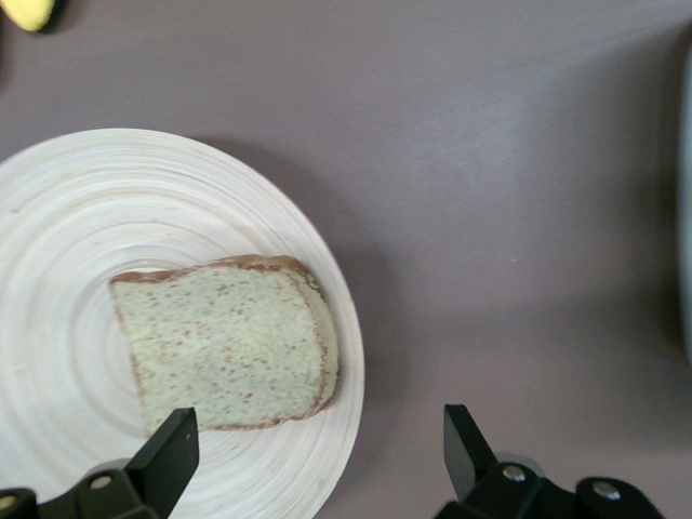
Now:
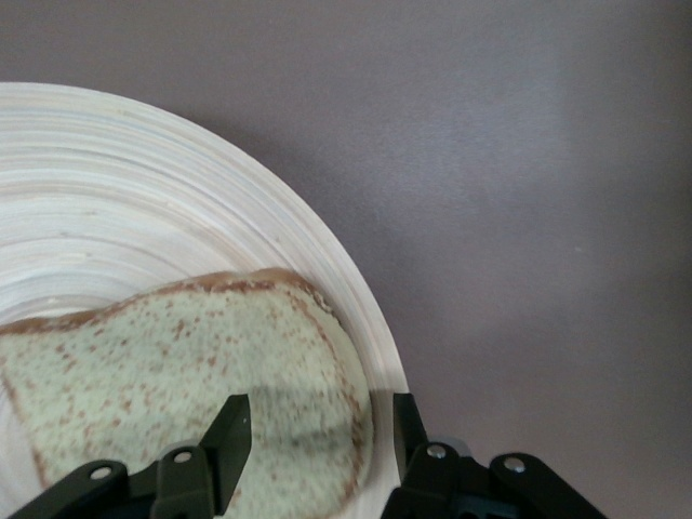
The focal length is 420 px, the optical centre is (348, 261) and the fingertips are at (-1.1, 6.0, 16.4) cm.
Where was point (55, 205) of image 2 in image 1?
[151, 202]
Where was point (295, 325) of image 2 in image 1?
[291, 295]
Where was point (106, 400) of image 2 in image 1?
[174, 329]
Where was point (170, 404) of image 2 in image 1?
[213, 336]
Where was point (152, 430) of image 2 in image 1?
[201, 350]
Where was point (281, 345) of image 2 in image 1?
[282, 306]
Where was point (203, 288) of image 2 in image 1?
[237, 265]
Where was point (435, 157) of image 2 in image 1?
[410, 182]
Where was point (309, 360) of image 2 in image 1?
[298, 318]
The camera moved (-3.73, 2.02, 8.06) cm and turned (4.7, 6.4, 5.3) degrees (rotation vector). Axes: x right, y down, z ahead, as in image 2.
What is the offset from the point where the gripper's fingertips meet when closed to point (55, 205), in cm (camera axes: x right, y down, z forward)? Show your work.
In image 1: (151, 202)
Lens distortion: small
With the camera's turn undone = (151, 202) rotated by (-4.7, -6.4, -5.3) degrees = (89, 256)
Shift in y = 256 − 205 = 51 px
Pixels from centre = 256 − 261 = -5 px
Depth = (focal length × move down − pixels from centre × move ahead) ÷ shift = (420 × 2.02 − (-5) × 8.06) ÷ 51 = (848.4 − (-40.3)) ÷ 51 = 888.7 ÷ 51 = 17.4 cm
Right of the camera ≈ -12.3 cm
Down from the camera ≈ -2.3 cm
From the fingertips = (right, down, depth) − fingertips = (-12.3, -2.3, 17.4) − (-1.1, 6.0, 16.4) = (-11.2, -8.3, 1.0) cm
Would closing now pinch that exact spot? no
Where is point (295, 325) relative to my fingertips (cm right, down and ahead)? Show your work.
In image 1: (291, 295)
Lens distortion: small
With the camera's turn undone = (291, 295) rotated by (-4.7, -6.4, -5.3) degrees = (247, 339)
Shift in x = 247 − 295 = -48 px
Pixels from centre = 247 − 348 = -101 px
Depth = (focal length × move right − pixels from centre × move ahead) ÷ shift = (420 × (-3.73) − (-101) × 8.06) ÷ (-48) = (-1566.6 − (-814.06)) ÷ (-48) = -752.54 ÷ (-48) = 15.7 cm
Right of the camera = (x − centre x) × depth ÷ focal length = (295 − 348) × 15.7 ÷ 420 = -2.0 cm
Down from the camera = (y − centre y) × depth ÷ focal length = (325 − 261) × 15.7 ÷ 420 = 2.4 cm
From the fingertips = (right, down, depth) − fingertips = (-2.0, 2.4, 15.7) − (-1.1, 6.0, 16.4) = (-0.9, -3.6, -0.7) cm
Would closing now pinch that exact spot? no
